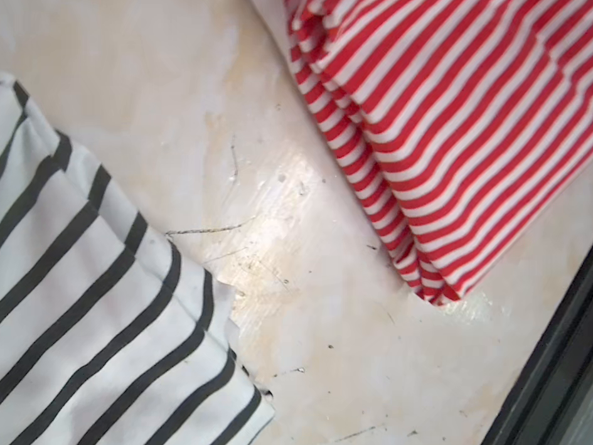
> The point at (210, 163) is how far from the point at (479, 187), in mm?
118 mm.
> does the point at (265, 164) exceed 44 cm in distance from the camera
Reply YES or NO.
NO.
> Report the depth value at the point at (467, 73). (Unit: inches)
8.1 in.
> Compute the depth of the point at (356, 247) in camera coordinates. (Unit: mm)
219 mm.
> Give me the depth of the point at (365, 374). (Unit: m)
0.231 m.
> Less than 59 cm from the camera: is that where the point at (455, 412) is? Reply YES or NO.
YES.
